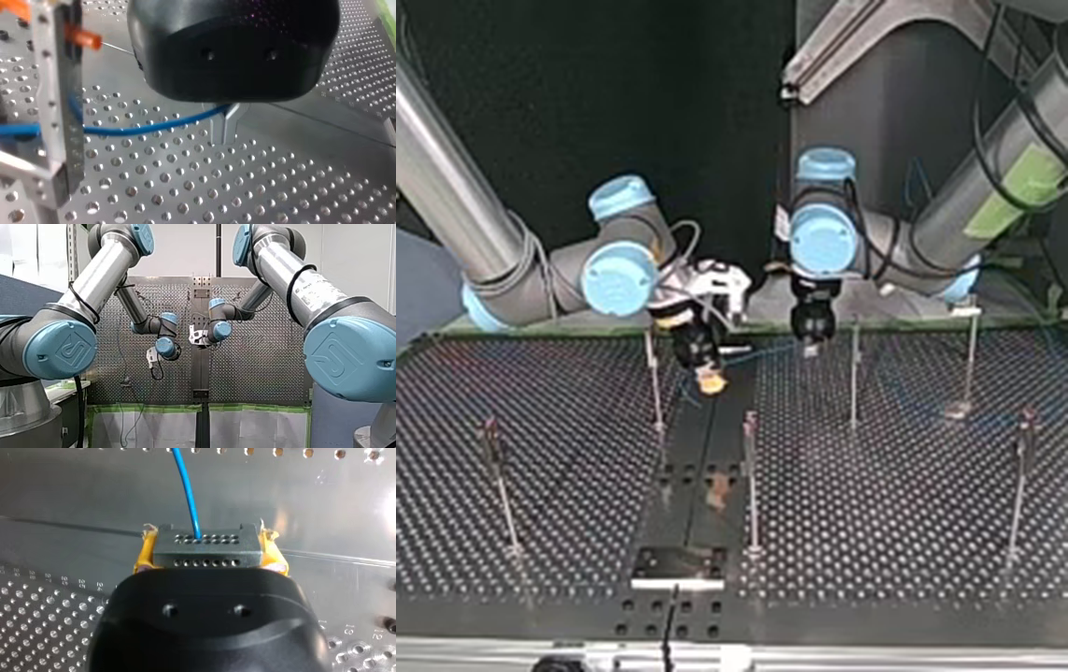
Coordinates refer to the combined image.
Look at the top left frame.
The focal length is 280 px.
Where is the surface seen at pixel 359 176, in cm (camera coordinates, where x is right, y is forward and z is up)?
(15.9, 28.6, -5.9)

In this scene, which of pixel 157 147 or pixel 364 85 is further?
pixel 364 85

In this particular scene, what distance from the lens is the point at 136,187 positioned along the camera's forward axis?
213 millimetres

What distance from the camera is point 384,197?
276mm

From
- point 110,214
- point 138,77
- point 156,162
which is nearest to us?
point 110,214

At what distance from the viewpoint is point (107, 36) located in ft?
1.092

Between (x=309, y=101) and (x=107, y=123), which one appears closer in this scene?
(x=107, y=123)

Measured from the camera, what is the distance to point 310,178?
0.267 metres

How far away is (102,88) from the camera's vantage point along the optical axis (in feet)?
0.894

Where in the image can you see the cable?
[149,127]

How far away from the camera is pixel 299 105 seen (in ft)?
1.120

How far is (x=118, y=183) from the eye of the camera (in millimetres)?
211

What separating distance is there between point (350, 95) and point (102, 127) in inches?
12.83

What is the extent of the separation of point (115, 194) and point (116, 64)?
0.501 feet

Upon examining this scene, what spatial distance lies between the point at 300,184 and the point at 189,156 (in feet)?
0.344

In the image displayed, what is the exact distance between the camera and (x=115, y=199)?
203mm

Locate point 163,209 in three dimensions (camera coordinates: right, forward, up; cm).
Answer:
(-2.7, 20.7, -6.7)

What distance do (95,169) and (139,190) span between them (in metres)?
0.038
